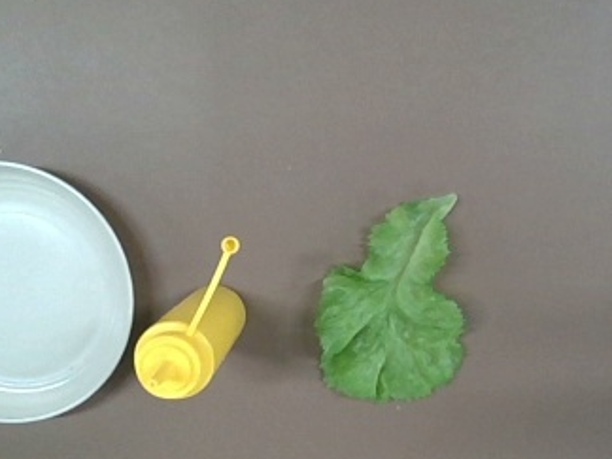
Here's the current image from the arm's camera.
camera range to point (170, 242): 565 millimetres.
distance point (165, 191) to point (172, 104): 65 millimetres.
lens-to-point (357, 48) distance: 543 millimetres.
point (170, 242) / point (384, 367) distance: 189 millimetres.
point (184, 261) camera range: 566 millimetres.
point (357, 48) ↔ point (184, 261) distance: 206 millimetres.
